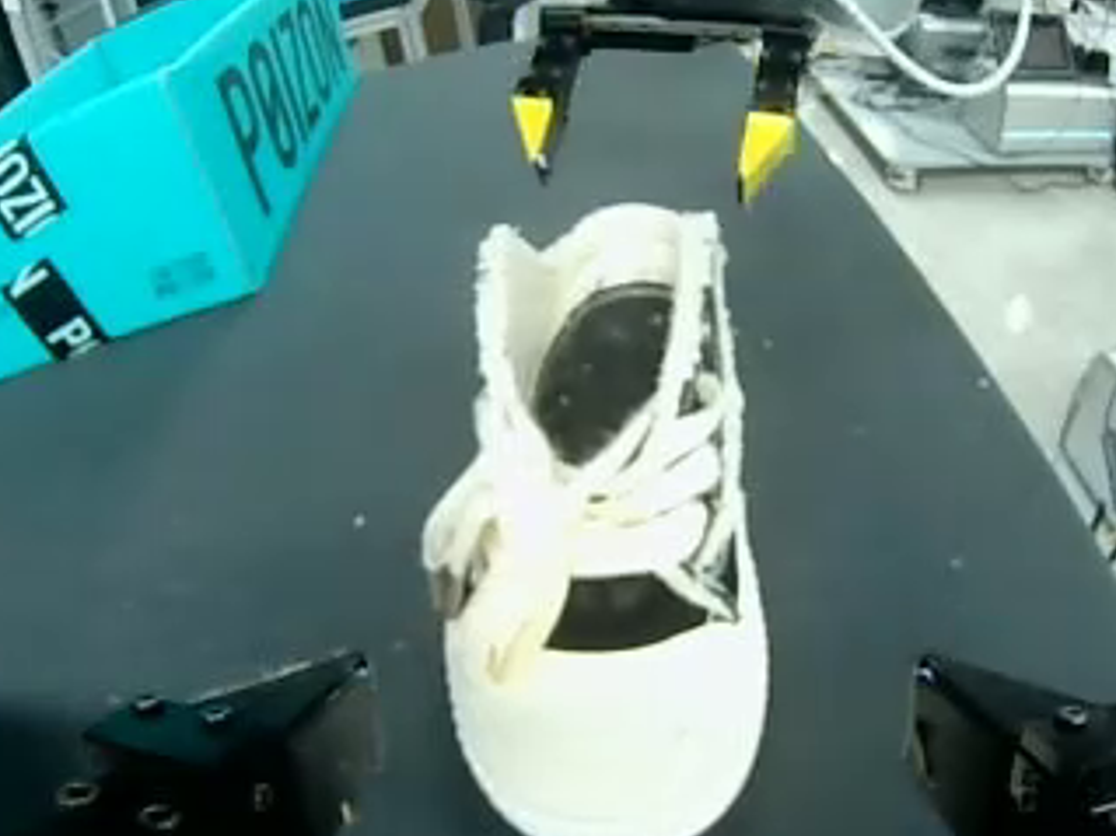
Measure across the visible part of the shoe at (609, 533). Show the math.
Physical size: about 9.2 cm
Opposite edges: (424, 552), (744, 520)
Size in the image = sqrt((744 - 424)^2 + (552 - 520)^2) = 322 px
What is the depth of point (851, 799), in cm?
19.5
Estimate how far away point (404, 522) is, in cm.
28.2
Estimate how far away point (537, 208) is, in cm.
44.0
